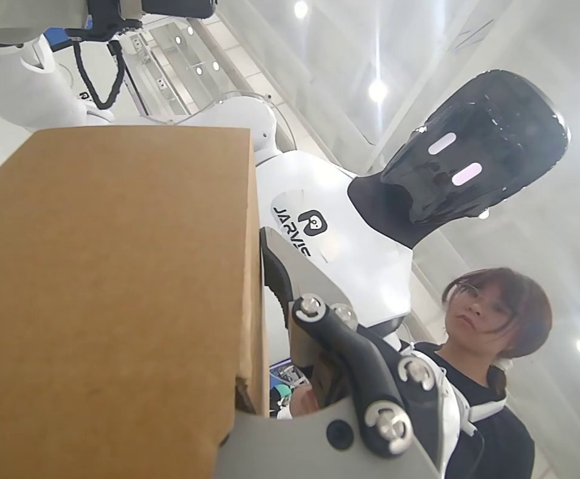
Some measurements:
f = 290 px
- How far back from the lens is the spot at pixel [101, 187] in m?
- ~0.08 metres
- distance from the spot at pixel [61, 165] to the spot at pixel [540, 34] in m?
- ~4.91 metres
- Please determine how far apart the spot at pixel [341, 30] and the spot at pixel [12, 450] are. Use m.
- ~5.80 metres
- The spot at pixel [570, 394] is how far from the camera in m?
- ~4.61 metres
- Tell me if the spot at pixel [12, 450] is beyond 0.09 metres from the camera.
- No
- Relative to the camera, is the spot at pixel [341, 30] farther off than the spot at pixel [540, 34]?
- Yes
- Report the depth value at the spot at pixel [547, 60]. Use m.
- ~3.22 metres
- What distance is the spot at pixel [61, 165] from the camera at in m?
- ~0.08 metres
